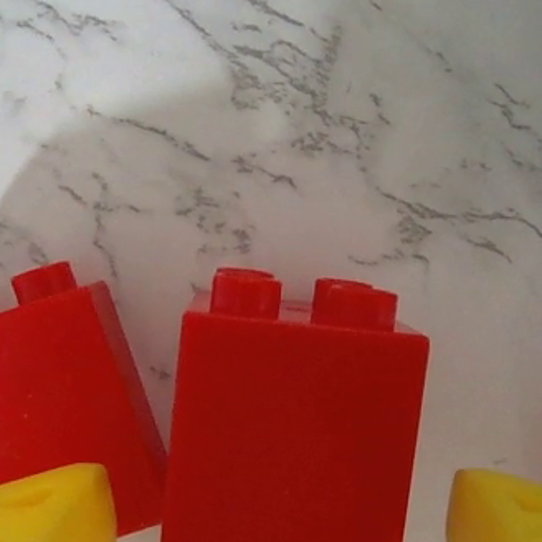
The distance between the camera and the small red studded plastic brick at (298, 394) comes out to 8 centimetres.
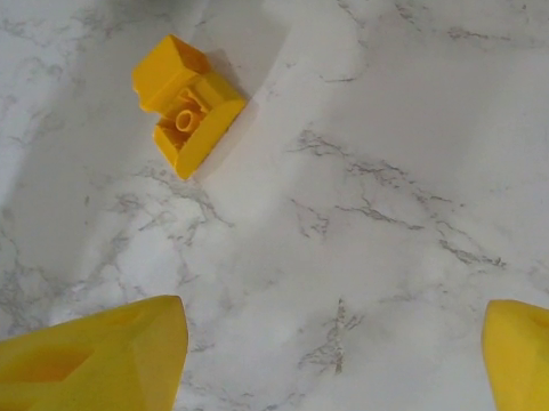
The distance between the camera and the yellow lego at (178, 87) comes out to 28 centimetres.
